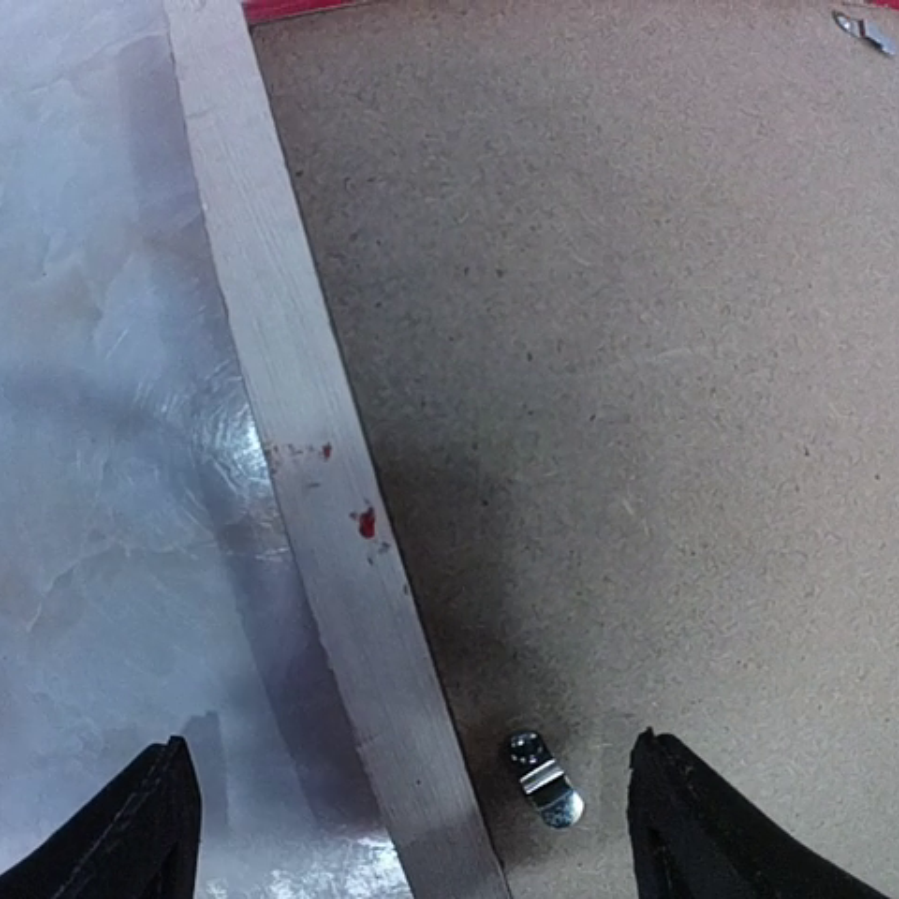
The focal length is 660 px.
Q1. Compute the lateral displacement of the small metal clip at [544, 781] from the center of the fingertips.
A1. 0.024 meters right

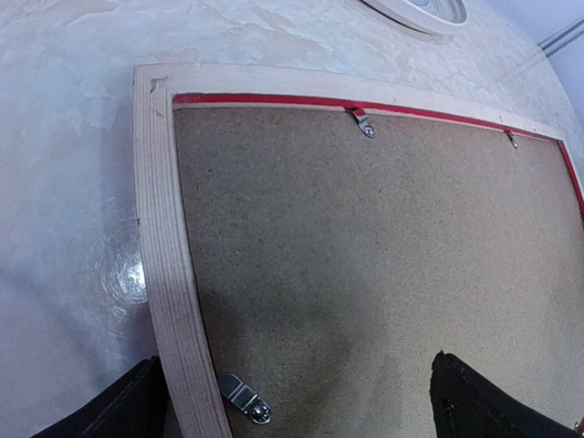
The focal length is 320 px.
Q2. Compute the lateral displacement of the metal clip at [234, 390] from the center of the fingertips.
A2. 0.021 meters left

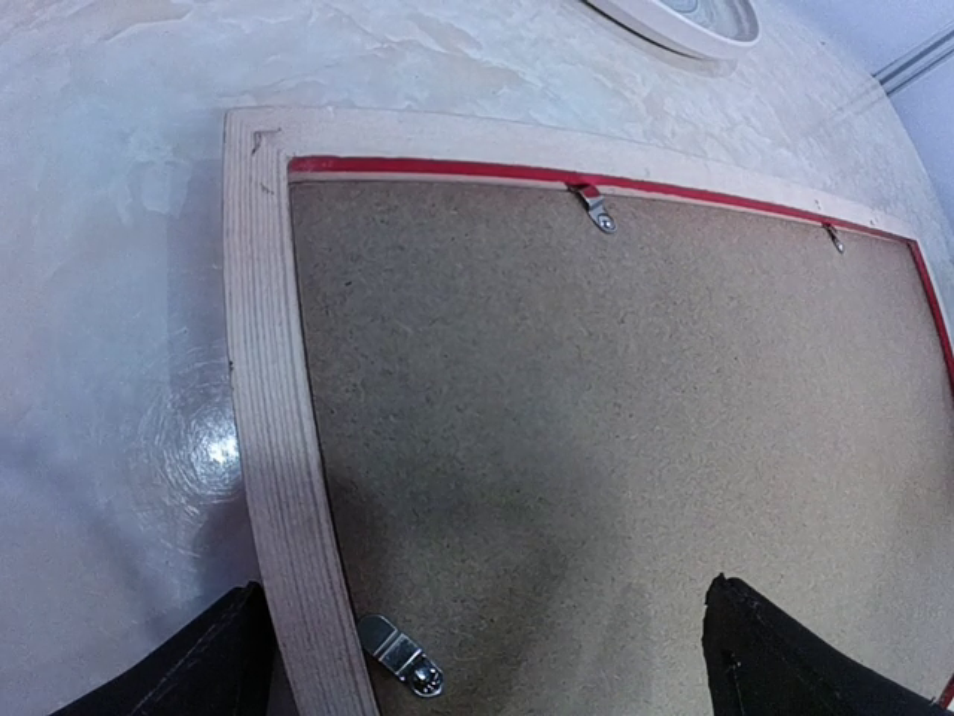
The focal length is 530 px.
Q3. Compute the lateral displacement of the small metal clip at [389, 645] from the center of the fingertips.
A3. 0.019 meters left

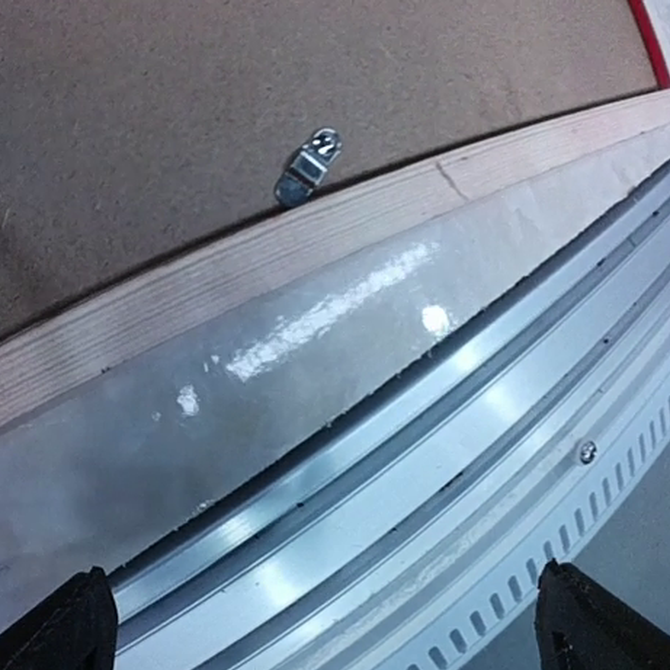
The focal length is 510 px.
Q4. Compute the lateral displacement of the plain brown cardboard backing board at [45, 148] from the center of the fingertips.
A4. 0.064 meters left

